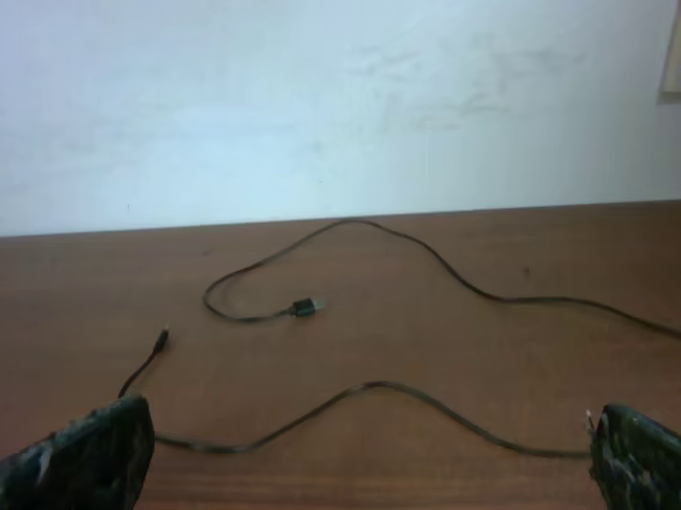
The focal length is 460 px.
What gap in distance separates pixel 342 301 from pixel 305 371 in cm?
9.9

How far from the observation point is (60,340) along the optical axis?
442mm

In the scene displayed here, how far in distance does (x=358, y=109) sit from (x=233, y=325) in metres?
0.30

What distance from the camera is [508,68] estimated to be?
0.52 m

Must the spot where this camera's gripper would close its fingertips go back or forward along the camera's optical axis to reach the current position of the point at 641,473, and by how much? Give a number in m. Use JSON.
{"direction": "back", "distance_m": 0.020}

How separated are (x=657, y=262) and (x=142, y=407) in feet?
1.68

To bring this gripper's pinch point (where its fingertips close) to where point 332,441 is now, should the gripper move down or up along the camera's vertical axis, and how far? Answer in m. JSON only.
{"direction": "down", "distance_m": 0.089}

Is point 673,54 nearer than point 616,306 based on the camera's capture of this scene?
No

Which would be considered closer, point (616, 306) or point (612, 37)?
point (616, 306)

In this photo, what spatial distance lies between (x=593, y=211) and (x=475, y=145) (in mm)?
177

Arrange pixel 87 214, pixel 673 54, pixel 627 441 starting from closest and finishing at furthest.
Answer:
pixel 627 441 → pixel 673 54 → pixel 87 214

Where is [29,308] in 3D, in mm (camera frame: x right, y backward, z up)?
(-320, -500, -55)

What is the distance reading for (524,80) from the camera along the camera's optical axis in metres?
0.53

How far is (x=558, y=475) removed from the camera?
10.34 inches

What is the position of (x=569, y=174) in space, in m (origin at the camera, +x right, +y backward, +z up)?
(0.298, -0.573, 0.104)

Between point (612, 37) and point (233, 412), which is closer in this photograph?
point (233, 412)

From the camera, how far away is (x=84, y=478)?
77 millimetres

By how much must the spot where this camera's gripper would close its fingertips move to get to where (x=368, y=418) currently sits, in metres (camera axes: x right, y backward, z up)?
(0.012, -0.225, -0.079)

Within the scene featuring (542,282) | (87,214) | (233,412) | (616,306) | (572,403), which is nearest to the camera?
(572,403)

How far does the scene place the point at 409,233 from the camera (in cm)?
56.6

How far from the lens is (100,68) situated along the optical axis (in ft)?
1.85

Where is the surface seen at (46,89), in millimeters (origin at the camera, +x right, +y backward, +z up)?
(-353, -581, 199)

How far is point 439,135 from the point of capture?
0.56m

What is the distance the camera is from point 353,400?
1.100 feet

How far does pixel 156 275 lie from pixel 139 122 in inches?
7.90

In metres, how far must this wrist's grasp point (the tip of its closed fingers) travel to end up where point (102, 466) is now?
0.05

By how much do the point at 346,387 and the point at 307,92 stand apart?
36.3 cm
